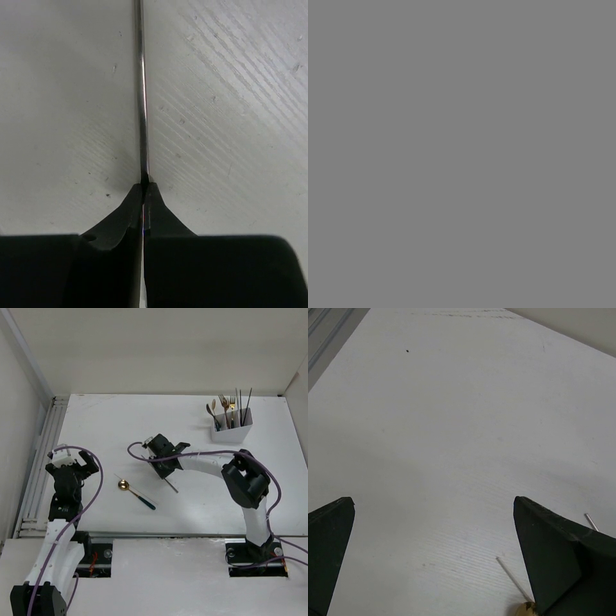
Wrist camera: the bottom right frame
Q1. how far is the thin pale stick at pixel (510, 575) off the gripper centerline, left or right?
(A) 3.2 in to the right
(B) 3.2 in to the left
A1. A

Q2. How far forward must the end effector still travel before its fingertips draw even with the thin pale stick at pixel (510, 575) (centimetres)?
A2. 1.5 cm.

